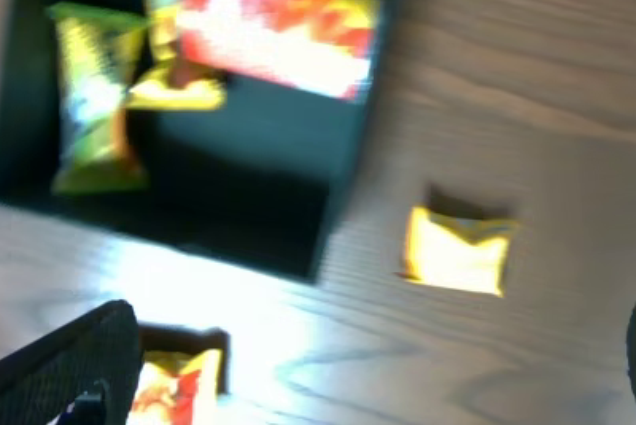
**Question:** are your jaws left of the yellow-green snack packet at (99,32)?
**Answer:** no

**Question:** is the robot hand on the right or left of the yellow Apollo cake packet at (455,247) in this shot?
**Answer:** left

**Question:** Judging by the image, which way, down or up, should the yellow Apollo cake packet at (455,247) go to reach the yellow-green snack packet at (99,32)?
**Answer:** up

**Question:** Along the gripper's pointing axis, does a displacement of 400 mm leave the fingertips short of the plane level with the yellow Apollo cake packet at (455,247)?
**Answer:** no

